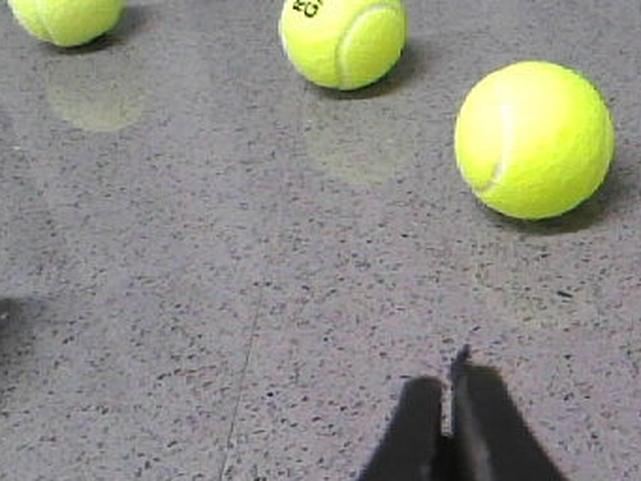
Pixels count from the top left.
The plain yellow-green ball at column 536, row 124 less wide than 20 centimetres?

Yes

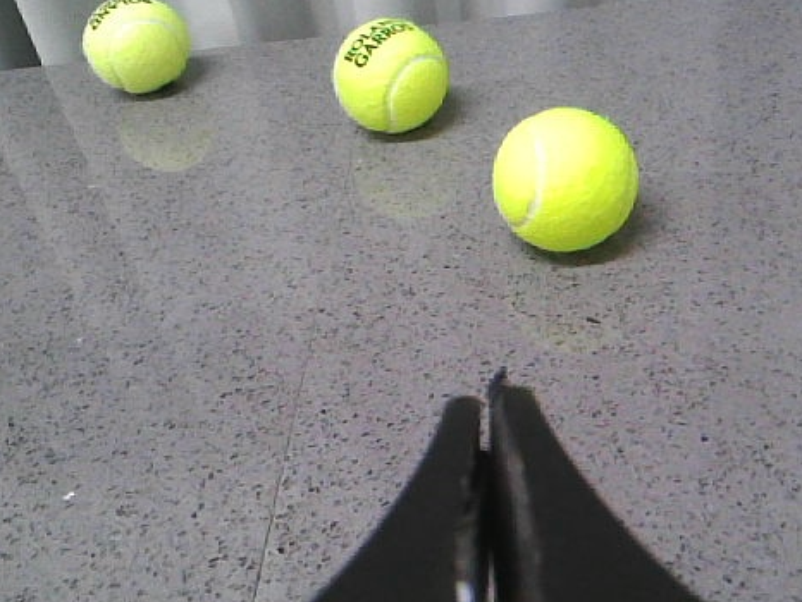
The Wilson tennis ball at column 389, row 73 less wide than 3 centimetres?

No

